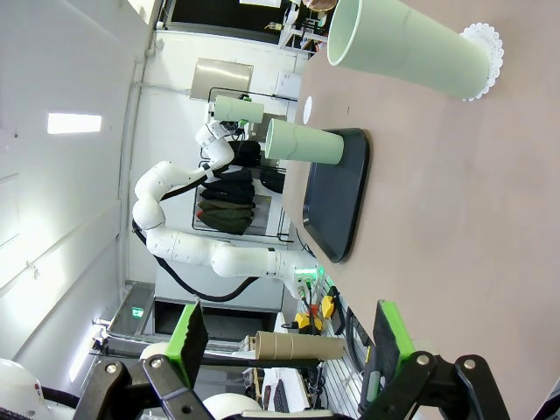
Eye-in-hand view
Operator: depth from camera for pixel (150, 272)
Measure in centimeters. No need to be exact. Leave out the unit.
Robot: 450
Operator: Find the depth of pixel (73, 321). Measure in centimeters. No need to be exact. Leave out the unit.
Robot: 275
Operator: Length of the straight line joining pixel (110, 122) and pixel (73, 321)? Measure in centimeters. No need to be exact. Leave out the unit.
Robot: 227
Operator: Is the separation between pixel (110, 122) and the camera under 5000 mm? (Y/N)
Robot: Y
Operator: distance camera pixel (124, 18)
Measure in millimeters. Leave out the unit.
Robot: 2736
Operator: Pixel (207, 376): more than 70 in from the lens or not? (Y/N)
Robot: Y
